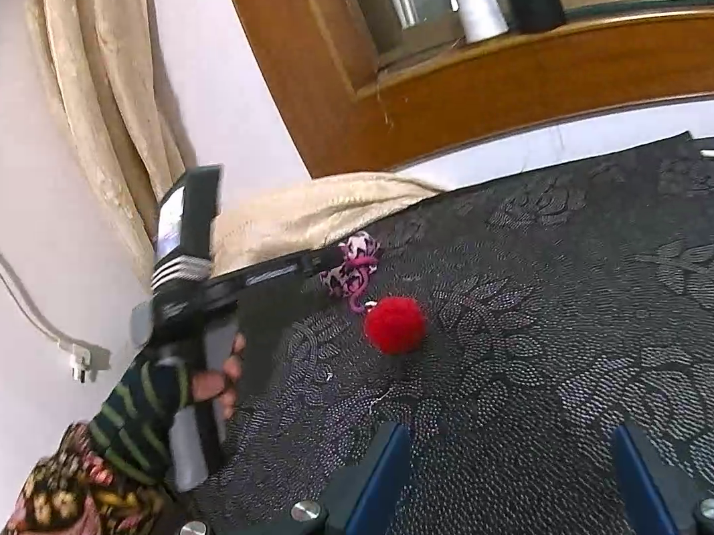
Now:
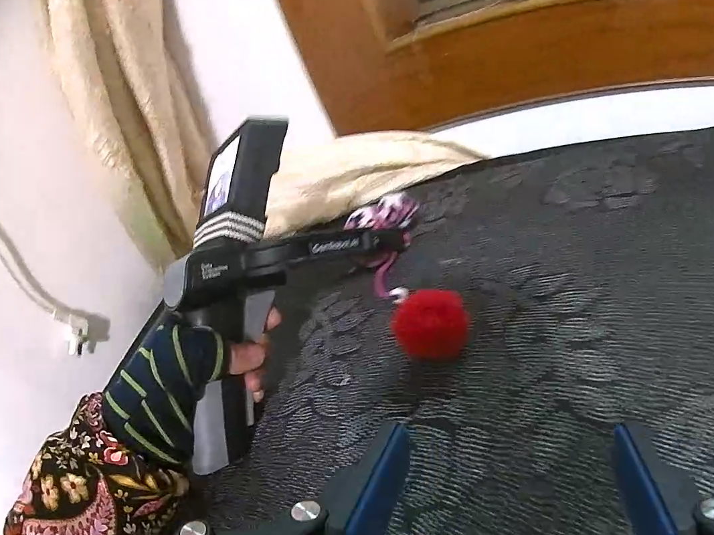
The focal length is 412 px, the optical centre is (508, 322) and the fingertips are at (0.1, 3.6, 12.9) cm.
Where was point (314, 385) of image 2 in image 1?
[303, 384]
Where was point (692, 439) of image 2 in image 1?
[600, 391]
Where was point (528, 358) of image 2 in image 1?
[472, 345]
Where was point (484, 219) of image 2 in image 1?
[440, 242]
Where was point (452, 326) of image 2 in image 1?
[410, 323]
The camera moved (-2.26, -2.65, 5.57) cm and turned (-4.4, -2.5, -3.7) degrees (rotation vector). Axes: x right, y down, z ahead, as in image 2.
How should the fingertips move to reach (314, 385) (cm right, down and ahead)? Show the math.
Same point in image 1: (303, 384)
Lens distortion: significant, but it mostly cancels in the depth
Without the rotation = (303, 384) rotated by (4.4, 2.5, 3.7) degrees = (324, 339)
Disparity in y = 339 - 385 = -46 px
Pixels from centre = 339 - 322 = 17 px
Depth = (focal length * move down - pixels from centre * move ahead) / disparity = (412 * (-2.65) - 17 * 5.57) / (-46) = (-1091.8 - 94.69) / (-46) = -1186.49 / (-46) = 25.8 cm
Right of the camera ~ -13.4 cm
Down from the camera ~ 4.3 cm
From the fingertips = (right, down, depth) - fingertips = (-13.4, 4.3, 25.8) - (0.1, 3.6, 12.9) = (-13.5, 0.7, 12.9) cm
Between the fingers? no
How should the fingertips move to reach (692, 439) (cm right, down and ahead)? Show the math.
Same point in image 1: (600, 391)
Lens distortion: too large to triangulate
Depth by eye ~ 16.1 cm
Right of the camera ~ 8.0 cm
Down from the camera ~ 5.0 cm
From the fingertips = (right, down, depth) - fingertips = (8.0, 5.0, 16.1) - (0.1, 3.6, 12.9) = (7.9, 1.4, 3.2) cm
Between the fingers? no
